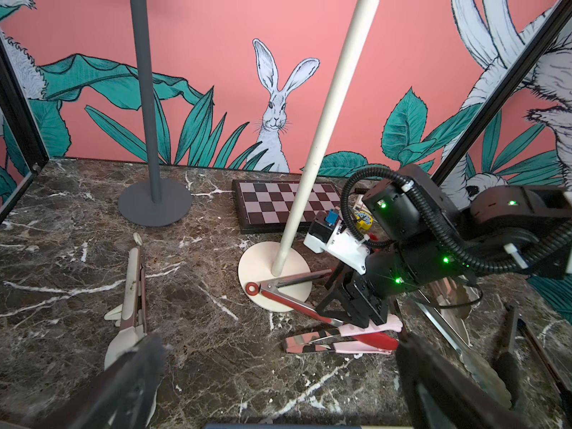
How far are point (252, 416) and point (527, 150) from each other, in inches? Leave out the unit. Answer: 36.1
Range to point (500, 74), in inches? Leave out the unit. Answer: 28.5
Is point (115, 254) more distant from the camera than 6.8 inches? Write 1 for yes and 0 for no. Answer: 1
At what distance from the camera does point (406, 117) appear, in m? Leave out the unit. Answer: 0.747
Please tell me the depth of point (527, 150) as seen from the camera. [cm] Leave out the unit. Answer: 70.4
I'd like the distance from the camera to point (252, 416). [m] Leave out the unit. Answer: 0.298
